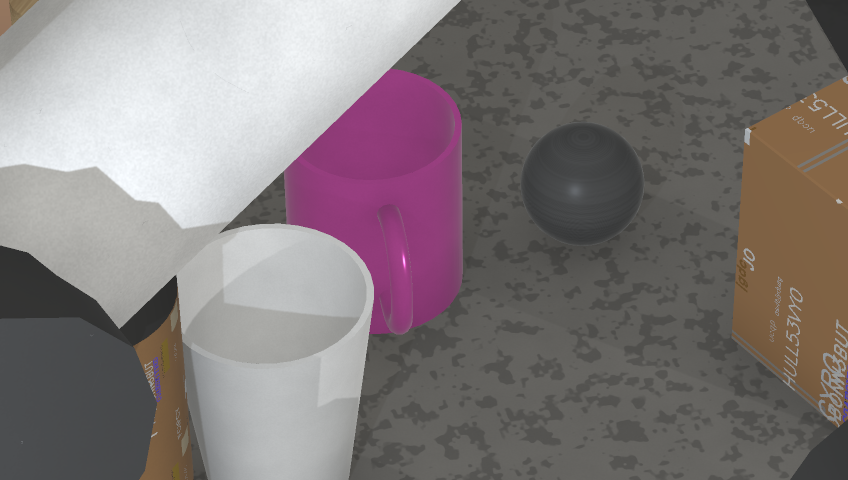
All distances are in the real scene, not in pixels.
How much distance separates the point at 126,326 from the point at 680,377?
31.0cm

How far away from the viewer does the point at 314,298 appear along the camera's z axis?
1477 millimetres

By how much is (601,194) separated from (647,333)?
0.067 meters

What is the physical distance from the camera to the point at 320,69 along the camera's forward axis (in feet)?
2.799

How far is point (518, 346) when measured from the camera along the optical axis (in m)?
1.559

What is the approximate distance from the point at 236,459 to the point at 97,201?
24.47 inches

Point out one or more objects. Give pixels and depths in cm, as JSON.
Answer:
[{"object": "cup", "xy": [272, 321], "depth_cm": 148.9}]

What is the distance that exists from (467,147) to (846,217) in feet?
0.896

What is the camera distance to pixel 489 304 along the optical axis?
62.21 inches

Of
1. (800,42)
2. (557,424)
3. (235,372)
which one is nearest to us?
(235,372)

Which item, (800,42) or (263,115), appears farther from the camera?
(800,42)

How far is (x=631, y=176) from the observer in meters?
1.579

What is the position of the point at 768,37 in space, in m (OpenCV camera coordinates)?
(0.172, -0.101, 1.721)

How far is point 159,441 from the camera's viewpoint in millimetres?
1391

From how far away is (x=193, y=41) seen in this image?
83.9 cm

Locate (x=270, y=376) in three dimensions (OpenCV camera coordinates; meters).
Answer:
(-0.063, 0.056, 1.402)

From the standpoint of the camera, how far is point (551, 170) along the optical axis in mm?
1574

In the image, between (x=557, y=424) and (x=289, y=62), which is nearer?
(x=289, y=62)
